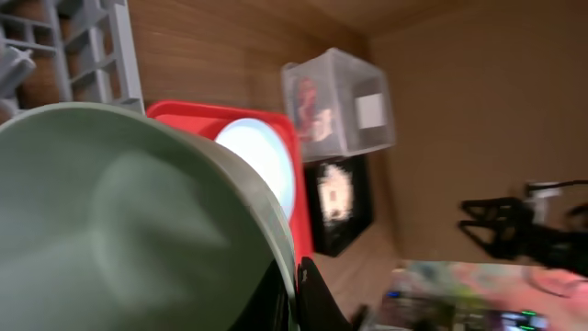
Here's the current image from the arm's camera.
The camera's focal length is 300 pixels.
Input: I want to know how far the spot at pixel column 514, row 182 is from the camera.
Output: 80.9 centimeters.
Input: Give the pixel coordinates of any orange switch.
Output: I don't see any orange switch in this image.
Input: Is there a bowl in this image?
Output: Yep.
